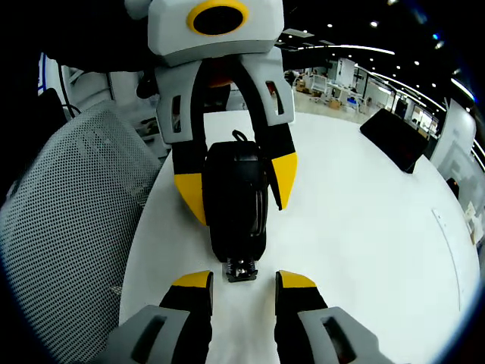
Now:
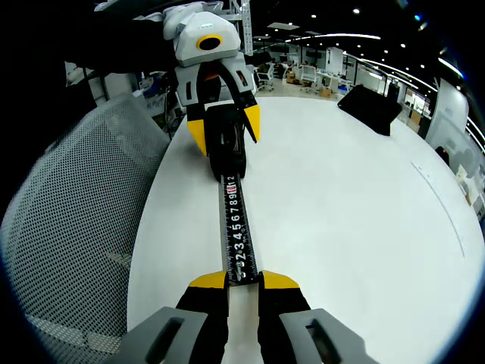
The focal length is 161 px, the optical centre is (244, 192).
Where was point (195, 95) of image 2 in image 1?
[188, 124]
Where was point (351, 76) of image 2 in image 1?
[360, 89]
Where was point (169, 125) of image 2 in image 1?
hidden
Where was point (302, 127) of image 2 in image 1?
[327, 162]
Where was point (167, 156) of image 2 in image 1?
[152, 194]
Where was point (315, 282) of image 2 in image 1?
out of view
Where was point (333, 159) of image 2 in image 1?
[363, 220]
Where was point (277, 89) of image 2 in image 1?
hidden
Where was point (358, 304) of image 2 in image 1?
out of view
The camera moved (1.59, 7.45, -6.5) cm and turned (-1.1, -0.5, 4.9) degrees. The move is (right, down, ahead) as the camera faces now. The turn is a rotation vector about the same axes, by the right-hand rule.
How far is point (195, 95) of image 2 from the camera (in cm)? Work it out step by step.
Same point in image 1: (188, 124)
Lens distortion: too large to triangulate
Depth by eye: about 16.8 cm
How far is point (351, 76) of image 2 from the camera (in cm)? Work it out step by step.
Same point in image 1: (360, 89)
Lens distortion: too large to triangulate
Depth by eye: about 317.2 cm
